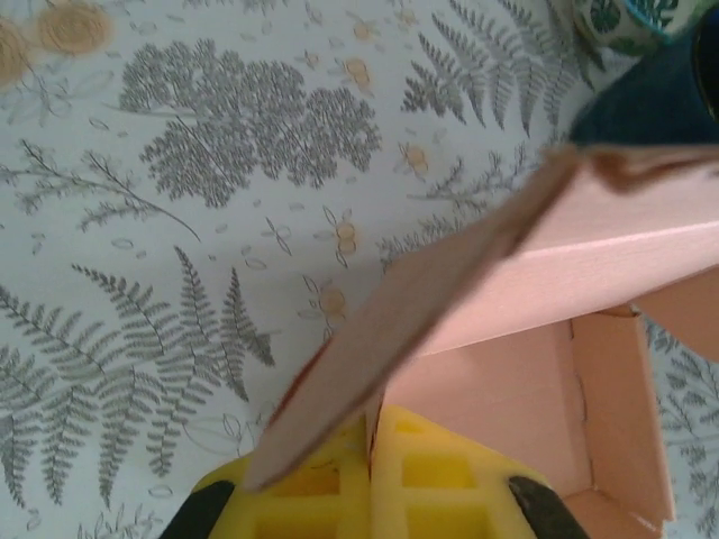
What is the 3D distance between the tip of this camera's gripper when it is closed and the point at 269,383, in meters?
0.121

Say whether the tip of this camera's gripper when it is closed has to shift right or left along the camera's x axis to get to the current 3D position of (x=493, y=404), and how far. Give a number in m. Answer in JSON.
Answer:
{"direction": "right", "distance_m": 0.065}

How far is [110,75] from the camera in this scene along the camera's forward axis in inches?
8.33

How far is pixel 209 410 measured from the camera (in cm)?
19.6

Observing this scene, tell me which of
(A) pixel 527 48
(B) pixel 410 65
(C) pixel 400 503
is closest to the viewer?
(C) pixel 400 503

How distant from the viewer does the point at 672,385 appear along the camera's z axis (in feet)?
0.861

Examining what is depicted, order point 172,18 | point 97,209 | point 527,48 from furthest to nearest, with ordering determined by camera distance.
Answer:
point 527,48, point 172,18, point 97,209

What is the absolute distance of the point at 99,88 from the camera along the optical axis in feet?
0.686

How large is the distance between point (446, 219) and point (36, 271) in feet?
0.651

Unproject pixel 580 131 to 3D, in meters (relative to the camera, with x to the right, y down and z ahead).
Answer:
(0.133, -0.085, 0.266)

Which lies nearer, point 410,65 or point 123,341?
point 123,341

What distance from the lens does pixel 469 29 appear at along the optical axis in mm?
273

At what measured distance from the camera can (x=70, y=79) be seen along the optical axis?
20.6 cm

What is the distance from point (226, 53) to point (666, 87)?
21.8cm

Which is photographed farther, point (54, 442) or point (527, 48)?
point (527, 48)

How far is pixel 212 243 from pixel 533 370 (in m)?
0.177

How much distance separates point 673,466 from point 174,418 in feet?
0.903

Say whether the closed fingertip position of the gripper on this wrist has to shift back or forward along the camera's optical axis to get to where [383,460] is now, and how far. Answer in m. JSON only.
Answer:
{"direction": "back", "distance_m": 0.025}

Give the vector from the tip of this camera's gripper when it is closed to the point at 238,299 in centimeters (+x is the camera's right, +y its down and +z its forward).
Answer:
(-6.1, -2.1, 11.4)

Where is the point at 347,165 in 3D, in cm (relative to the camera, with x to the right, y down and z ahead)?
(-0.8, -5.6, 23.5)

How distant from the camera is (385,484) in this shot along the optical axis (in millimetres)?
62

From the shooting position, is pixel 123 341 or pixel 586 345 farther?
pixel 586 345

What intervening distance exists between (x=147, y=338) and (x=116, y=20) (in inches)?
6.28

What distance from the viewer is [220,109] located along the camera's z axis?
8.76 inches

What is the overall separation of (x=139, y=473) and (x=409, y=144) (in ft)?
0.683

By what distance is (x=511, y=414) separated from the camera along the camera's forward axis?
0.227 meters

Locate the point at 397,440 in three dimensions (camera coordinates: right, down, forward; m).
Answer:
(0.006, 0.029, 0.075)
